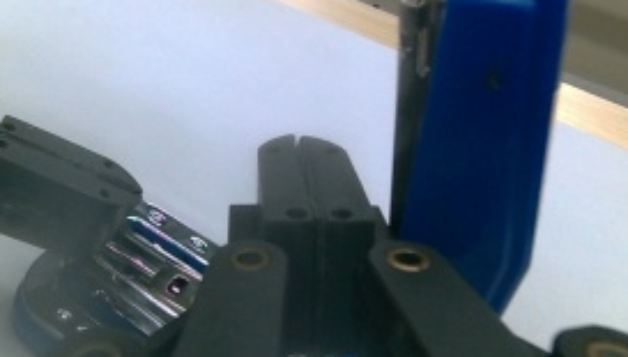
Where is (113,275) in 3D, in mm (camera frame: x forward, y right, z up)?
(139, -57, -28)

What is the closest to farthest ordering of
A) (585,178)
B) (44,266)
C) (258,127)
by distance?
(44,266)
(258,127)
(585,178)

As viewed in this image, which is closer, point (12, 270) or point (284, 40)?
point (12, 270)

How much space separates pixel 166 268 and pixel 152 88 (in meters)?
0.12

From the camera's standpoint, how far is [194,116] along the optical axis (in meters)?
0.23

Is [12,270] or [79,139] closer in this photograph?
[12,270]

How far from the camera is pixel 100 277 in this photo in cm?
13.8

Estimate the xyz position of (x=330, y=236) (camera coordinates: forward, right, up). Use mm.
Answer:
(70, 2, -8)

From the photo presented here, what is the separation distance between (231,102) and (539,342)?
164mm

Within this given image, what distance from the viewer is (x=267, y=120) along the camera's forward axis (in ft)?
0.80

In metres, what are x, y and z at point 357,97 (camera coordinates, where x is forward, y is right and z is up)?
(0.276, 0.023, 0.044)

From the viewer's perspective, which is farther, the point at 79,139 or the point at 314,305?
the point at 79,139

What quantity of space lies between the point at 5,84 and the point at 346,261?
218 mm

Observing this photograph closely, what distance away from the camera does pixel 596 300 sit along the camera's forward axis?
0.693 feet

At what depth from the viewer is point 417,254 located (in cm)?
6.6

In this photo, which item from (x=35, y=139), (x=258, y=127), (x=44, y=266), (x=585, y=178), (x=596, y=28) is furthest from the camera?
(x=596, y=28)

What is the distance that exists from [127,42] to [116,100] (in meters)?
0.06

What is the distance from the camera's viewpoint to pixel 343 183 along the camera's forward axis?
0.259 feet

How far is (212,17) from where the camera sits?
12.08 inches

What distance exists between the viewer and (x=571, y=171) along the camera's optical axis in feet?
0.89

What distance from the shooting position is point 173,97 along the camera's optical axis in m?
0.24

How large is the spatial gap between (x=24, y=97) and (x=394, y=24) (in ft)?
0.94
